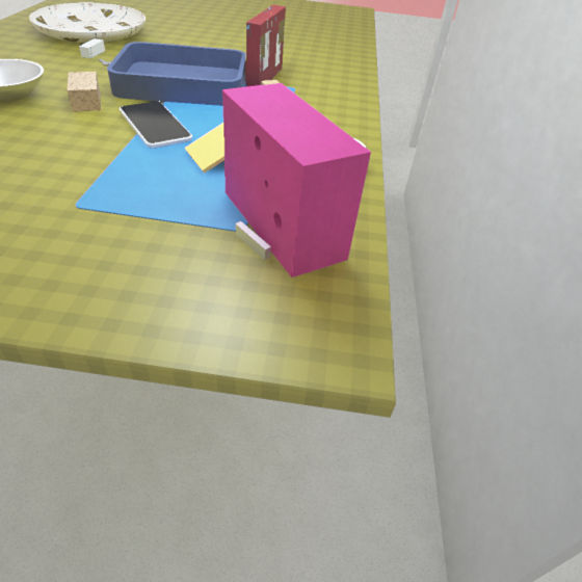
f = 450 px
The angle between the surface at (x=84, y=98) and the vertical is 0°.
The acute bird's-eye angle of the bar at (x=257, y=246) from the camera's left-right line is 51°.
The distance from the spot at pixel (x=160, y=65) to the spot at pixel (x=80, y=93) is 242 millimeters.
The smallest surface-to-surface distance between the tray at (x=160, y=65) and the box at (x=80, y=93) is 21 millimeters.
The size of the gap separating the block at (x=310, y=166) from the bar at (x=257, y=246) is 5 millimeters.
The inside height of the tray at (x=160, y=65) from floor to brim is 36 millimeters.
